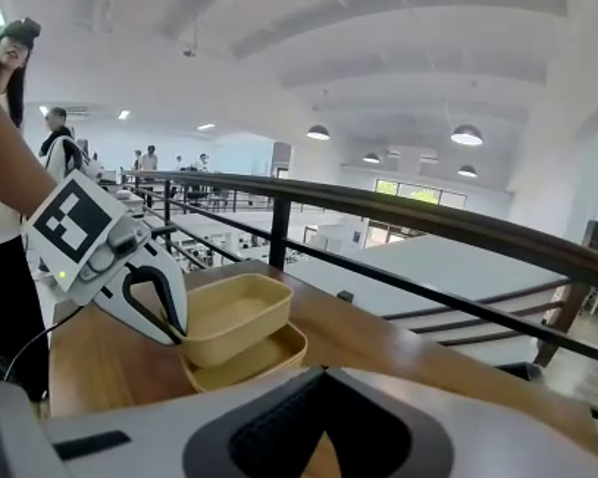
Along the camera's viewing axis, the point at x=492, y=224 is 0.39 meters out.
The point at x=301, y=72 has a depth from the camera of 4.27 meters.
Relative to the camera, the point at x=462, y=116 sits at a depth of 3.75 meters.
